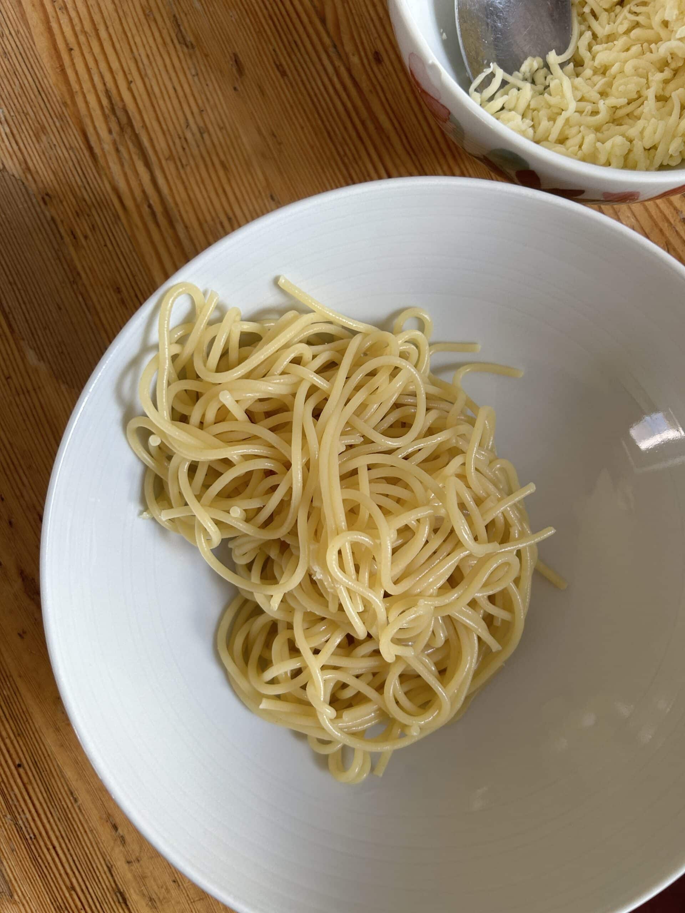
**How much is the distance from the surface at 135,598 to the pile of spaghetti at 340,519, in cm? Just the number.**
6.8

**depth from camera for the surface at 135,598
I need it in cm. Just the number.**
29.4

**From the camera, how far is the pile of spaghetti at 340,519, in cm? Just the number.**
28.8

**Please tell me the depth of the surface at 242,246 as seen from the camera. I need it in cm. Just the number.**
27.5

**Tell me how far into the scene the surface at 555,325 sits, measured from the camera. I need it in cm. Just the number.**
30.2

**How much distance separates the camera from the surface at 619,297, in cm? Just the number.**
28.9

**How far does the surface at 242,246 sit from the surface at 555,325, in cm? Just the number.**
10.2

